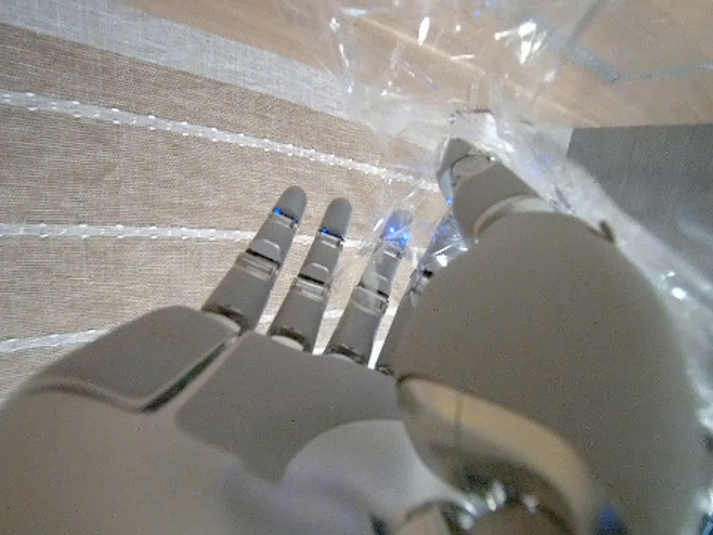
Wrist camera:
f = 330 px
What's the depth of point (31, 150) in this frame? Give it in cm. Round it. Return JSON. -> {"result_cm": 29}
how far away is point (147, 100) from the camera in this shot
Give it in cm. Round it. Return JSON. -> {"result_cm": 33}
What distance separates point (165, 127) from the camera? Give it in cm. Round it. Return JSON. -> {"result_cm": 34}
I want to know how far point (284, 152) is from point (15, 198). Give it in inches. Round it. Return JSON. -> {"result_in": 10}
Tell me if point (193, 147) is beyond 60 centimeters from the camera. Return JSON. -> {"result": false}
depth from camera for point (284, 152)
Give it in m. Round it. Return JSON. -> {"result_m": 0.41}
